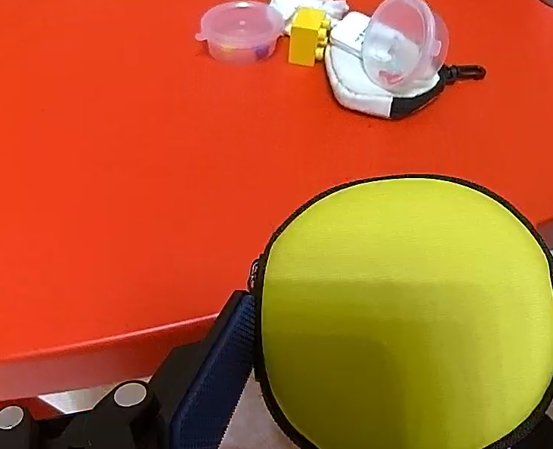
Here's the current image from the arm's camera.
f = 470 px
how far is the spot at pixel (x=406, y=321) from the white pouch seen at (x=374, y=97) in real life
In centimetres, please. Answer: 20.2 cm.
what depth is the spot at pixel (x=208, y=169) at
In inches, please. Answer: 9.9 in.
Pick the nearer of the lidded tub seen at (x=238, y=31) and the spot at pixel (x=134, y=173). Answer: The spot at pixel (x=134, y=173).
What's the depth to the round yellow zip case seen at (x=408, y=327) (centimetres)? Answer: 9.6 cm.
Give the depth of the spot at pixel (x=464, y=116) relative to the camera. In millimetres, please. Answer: 284 mm.
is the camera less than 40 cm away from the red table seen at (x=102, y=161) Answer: Yes.
